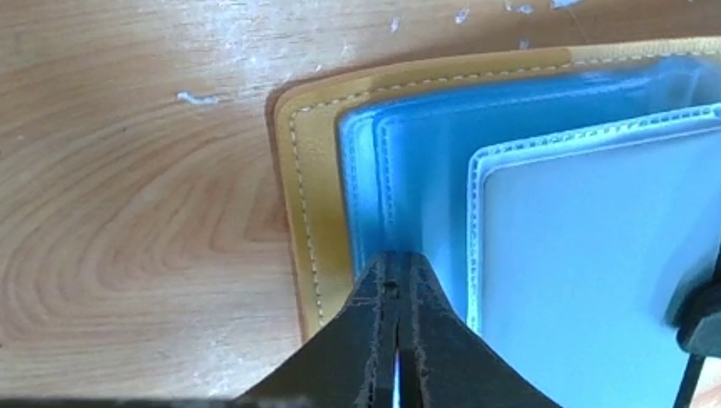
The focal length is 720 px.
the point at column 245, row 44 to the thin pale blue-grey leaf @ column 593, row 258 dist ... 3.0 in
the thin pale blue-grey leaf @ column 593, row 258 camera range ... 5.4 in
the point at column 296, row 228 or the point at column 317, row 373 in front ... the point at column 317, row 373
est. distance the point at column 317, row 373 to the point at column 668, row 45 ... 3.9 in
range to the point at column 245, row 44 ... 4.8 in
